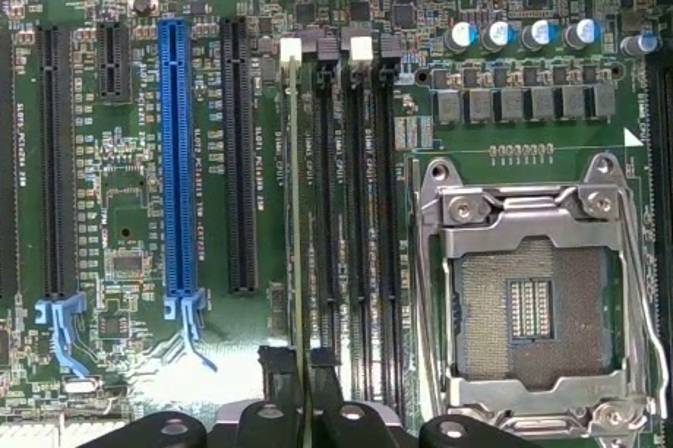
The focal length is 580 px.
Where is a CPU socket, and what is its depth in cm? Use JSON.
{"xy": [540, 344], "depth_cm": 19.0}
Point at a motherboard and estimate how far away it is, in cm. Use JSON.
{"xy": [303, 123], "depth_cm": 19.4}
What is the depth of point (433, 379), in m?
0.191
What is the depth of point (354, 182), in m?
0.194
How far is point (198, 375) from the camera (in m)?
0.194
